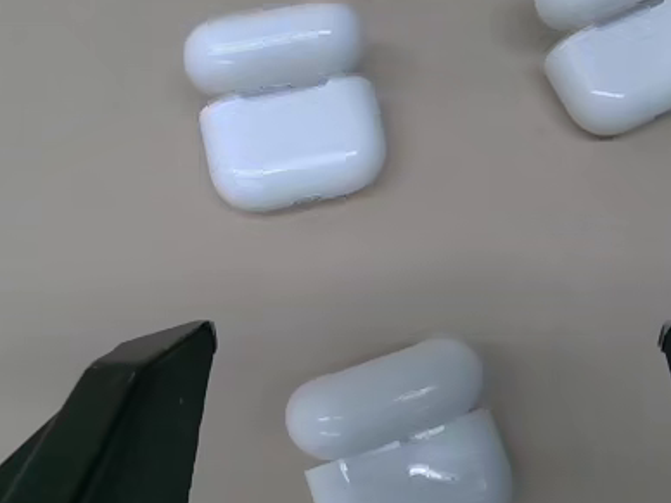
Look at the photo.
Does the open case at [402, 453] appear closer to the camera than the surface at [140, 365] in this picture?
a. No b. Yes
a.
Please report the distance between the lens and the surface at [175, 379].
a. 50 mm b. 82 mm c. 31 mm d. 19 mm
b.
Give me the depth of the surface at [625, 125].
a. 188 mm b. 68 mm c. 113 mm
a.
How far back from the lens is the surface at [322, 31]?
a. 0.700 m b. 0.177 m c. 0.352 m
b.
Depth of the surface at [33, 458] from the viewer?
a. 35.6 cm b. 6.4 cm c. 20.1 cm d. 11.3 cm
b.
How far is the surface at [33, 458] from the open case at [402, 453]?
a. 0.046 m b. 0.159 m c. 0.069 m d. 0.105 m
d.
